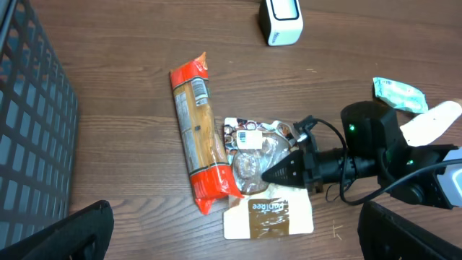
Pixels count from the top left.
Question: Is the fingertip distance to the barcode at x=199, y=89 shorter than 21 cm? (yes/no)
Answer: no

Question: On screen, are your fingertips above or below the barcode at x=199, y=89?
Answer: below

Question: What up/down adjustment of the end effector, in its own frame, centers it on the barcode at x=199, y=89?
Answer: down by 5.6 cm

